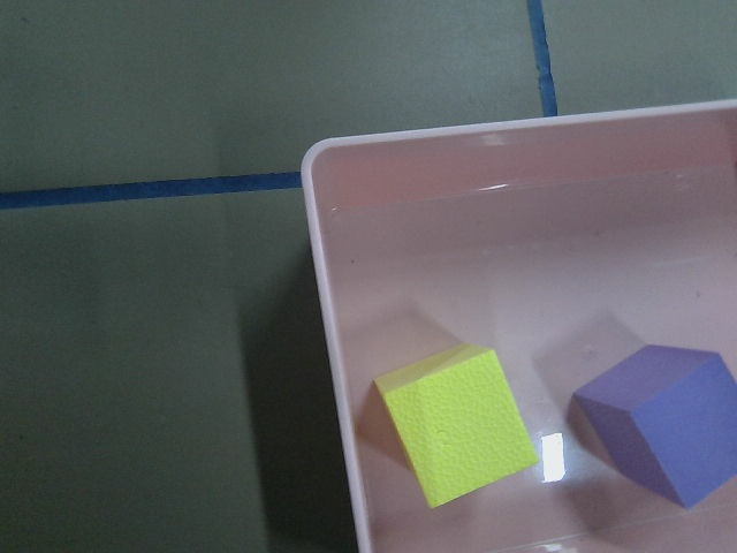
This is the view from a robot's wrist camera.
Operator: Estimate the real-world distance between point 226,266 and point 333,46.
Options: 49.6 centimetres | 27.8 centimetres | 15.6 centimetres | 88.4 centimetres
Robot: 15.6 centimetres
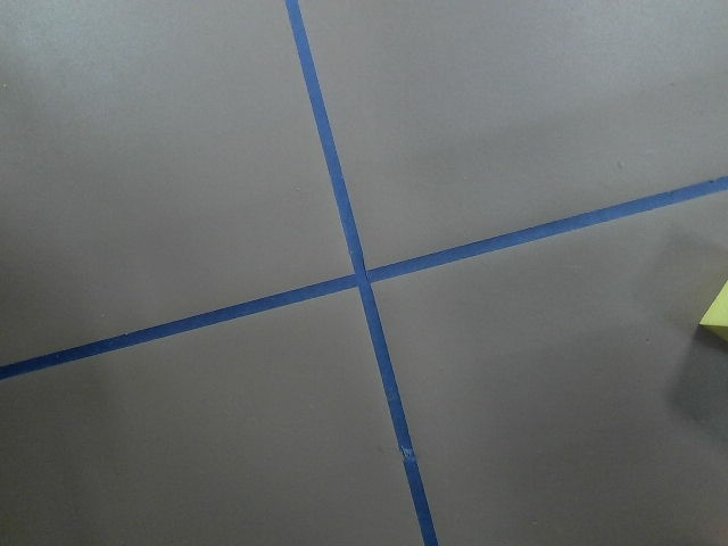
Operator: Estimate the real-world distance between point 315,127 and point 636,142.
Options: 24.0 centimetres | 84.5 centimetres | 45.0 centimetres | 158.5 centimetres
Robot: 24.0 centimetres
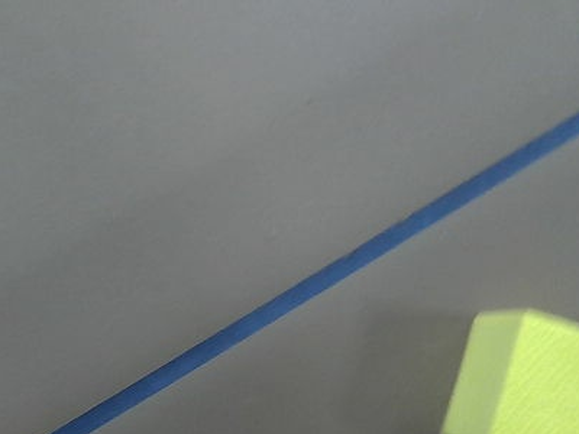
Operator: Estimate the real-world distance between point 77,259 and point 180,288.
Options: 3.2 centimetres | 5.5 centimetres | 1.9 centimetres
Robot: 5.5 centimetres
